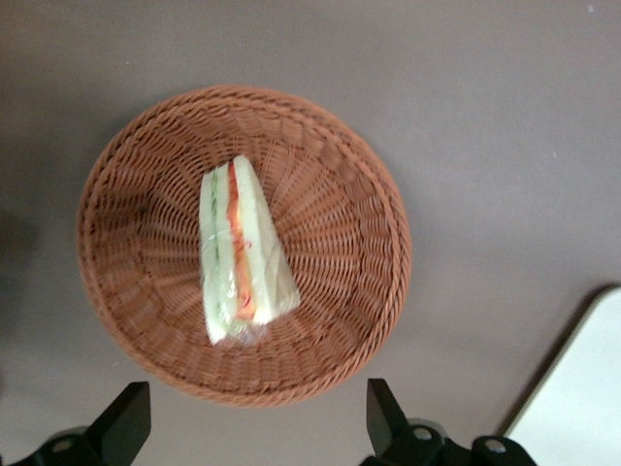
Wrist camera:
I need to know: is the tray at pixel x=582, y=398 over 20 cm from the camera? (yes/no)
Yes.

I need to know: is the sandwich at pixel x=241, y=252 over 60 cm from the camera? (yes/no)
No.

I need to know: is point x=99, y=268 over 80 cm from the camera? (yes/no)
No.

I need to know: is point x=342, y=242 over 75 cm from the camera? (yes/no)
No.

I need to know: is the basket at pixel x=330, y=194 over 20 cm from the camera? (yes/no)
Yes.

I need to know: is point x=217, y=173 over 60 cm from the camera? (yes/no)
No.

